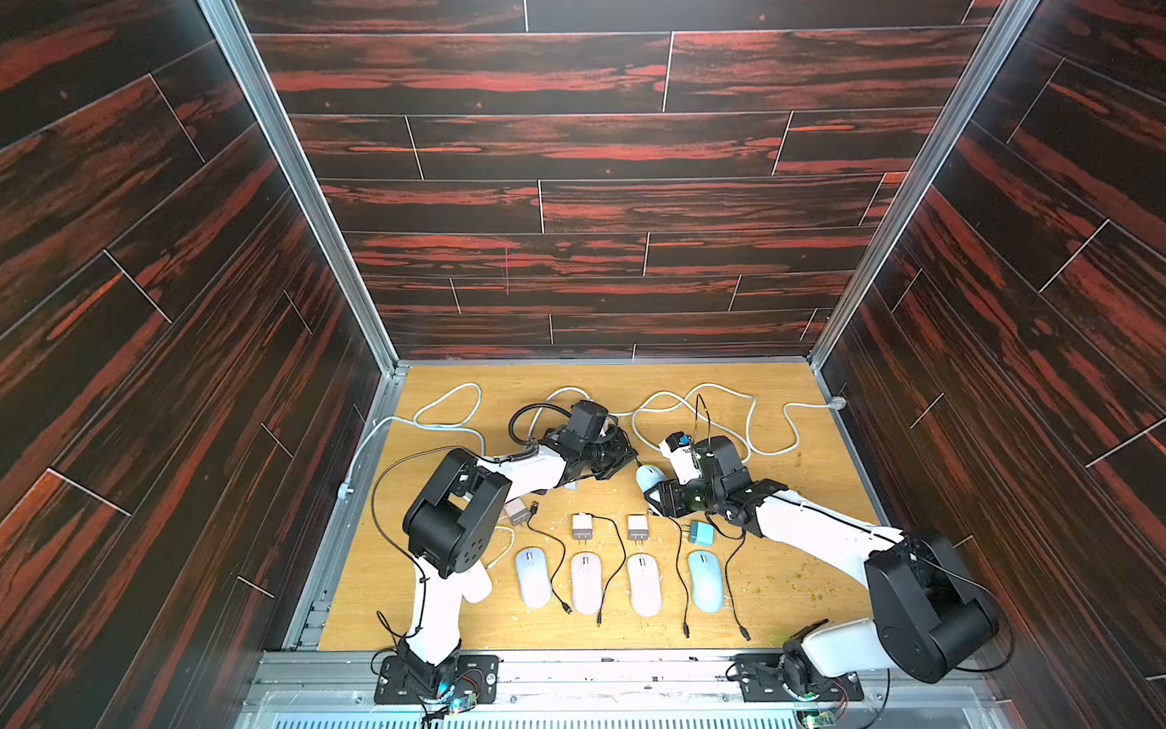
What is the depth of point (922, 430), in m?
0.870
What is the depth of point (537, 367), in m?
1.241
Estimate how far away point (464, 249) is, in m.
0.976
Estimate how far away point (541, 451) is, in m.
0.699
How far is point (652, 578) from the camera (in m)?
0.844
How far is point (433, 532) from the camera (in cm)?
53.1
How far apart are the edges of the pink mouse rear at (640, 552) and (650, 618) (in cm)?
11.7
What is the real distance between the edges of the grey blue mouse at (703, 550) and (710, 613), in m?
0.111
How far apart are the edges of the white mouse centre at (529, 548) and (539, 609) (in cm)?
11.1
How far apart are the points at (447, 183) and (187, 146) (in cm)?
38.5
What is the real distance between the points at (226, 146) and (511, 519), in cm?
79.7
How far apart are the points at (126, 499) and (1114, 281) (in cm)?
124.3
